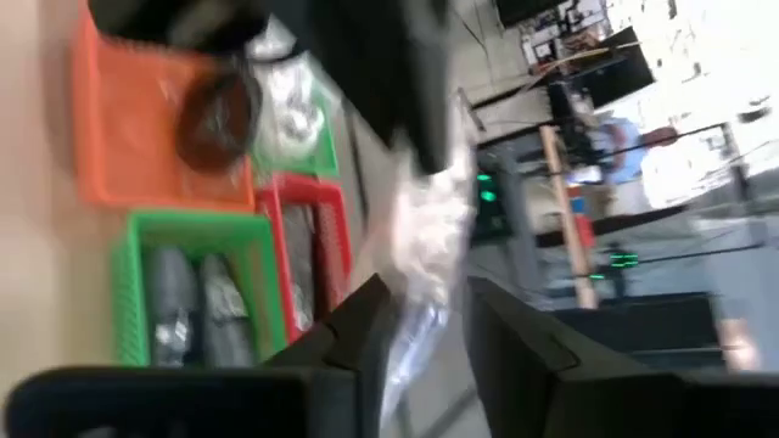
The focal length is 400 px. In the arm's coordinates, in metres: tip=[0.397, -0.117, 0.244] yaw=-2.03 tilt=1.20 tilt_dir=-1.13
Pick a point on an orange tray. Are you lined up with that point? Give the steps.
Orange tray: at (134, 79)
Where the gripper would land if lowered vertically: (427, 287)
Offset right in the picture ≈ -0.010 m
Offset up in the picture ≈ 0.209 m
Picture right, in the arm's axes = (cos(yaw), sin(yaw)) = (cos(-2.03), sin(-2.03)) = (-0.443, -0.896)
Picture up, in the arm's axes = (-sin(yaw), cos(yaw)) = (0.896, -0.443)
Move = offset right · picture right + offset up · picture up = -0.010 · (-0.443, -0.896) + 0.209 · (0.896, -0.443) = (0.192, -0.084) m
Target = tip + move = (0.397, -0.117) + (0.192, -0.084) = (0.589, -0.201) m
Distance to move = √(0.192² + (-0.084)²) = 0.210 m
Lined up (within 0.02 m)? 0.210 ≥ 0.02, so no
